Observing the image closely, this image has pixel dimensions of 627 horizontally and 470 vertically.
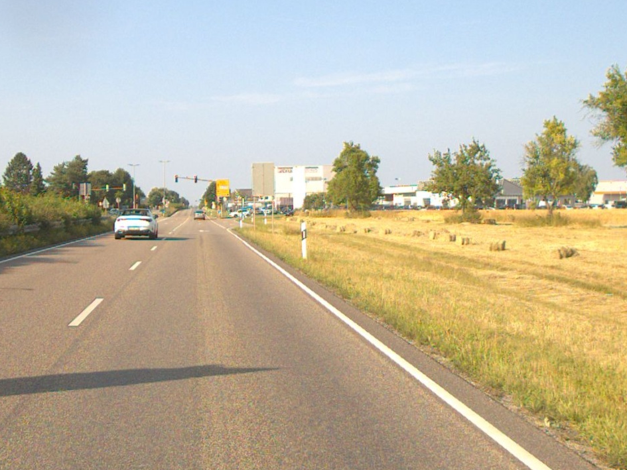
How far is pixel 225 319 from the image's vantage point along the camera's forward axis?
14509 millimetres

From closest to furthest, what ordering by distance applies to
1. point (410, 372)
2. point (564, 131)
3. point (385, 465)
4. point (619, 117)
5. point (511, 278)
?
point (385, 465) < point (410, 372) < point (511, 278) < point (619, 117) < point (564, 131)

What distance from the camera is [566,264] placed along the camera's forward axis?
102 feet

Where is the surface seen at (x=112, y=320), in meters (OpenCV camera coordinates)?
(-2.66, 1.08, 14.04)

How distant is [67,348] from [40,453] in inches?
186

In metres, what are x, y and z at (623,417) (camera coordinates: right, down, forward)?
(2.31, 1.30, 8.29)

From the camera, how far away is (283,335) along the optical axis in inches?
505

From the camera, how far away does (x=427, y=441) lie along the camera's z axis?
7208mm

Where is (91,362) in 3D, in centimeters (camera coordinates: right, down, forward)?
(-217, 119, 1035)

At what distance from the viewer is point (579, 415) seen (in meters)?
8.35

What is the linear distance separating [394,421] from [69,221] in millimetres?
43934

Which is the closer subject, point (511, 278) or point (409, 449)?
point (409, 449)

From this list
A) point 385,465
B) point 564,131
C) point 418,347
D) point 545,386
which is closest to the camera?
point 385,465

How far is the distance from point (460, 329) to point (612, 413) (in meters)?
5.06

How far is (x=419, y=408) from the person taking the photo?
837 cm

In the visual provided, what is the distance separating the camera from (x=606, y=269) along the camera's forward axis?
1187 inches

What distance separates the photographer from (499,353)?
11639mm

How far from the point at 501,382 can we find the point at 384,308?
20.8ft

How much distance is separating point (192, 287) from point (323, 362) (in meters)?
9.75

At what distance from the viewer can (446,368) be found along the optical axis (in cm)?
1046

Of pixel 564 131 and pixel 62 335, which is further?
pixel 564 131

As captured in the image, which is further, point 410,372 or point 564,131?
point 564,131

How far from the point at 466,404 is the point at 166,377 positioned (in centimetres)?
267
